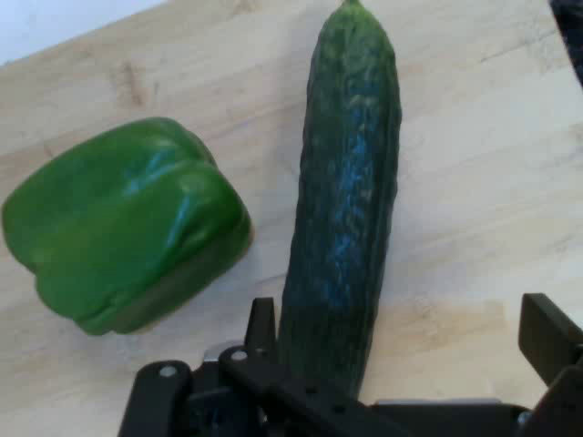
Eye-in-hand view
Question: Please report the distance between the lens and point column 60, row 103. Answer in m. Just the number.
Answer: 0.263

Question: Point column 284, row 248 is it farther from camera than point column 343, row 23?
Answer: yes

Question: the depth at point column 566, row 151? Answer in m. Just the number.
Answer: 0.222

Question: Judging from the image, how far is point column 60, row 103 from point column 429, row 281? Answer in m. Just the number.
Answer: 0.188

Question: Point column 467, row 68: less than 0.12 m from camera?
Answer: no

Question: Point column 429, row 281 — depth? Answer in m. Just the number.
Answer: 0.226

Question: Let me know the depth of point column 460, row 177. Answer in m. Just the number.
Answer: 0.228

